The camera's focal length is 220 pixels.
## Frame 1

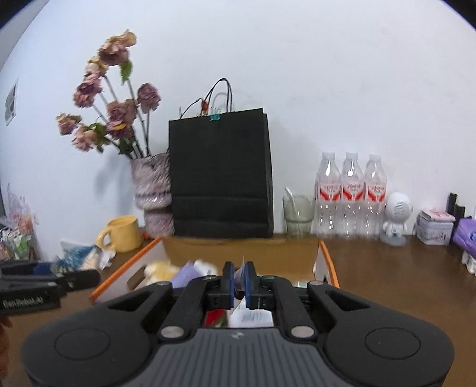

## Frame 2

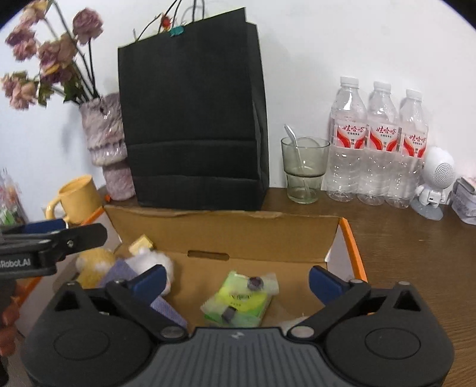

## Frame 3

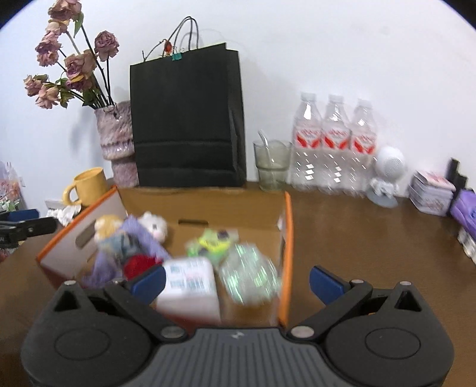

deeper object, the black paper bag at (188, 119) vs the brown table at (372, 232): the black paper bag
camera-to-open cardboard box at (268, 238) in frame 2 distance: 26 cm
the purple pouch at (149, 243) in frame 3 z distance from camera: 30 cm
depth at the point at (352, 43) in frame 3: 33 cm
